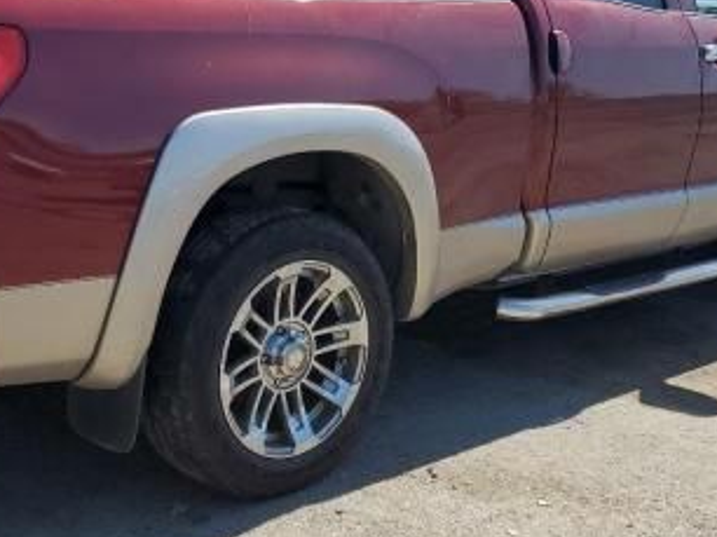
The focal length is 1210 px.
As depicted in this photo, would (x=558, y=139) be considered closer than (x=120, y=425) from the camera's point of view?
No

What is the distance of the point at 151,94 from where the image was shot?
9.59 feet

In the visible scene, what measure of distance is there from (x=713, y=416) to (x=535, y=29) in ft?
5.18

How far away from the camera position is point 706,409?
14.9 ft

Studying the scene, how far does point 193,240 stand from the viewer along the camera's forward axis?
3.29 metres

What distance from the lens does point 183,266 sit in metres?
3.25

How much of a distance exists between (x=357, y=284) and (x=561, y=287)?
126cm

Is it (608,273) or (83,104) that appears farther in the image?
(608,273)

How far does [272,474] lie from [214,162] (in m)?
0.99

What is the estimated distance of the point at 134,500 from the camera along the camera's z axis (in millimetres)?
3552

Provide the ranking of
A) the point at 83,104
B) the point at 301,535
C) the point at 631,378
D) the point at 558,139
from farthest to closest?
the point at 631,378, the point at 558,139, the point at 301,535, the point at 83,104

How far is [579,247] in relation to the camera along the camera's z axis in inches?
172

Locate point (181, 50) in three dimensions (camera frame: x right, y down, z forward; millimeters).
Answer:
(-445, -549, 2993)

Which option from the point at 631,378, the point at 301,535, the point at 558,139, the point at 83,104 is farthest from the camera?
the point at 631,378

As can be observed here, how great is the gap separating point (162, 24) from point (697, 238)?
2838 millimetres

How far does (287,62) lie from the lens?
326cm

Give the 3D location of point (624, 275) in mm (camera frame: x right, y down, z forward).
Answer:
(1044, 25, 4855)

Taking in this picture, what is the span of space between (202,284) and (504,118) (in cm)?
125

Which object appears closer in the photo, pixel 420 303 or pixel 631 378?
pixel 420 303

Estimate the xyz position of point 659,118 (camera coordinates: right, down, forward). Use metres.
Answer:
(1.11, -0.56, 4.53)

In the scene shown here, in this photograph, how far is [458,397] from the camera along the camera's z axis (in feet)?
14.9

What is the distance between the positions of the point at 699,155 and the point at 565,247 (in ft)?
2.89

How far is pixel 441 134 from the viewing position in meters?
3.72
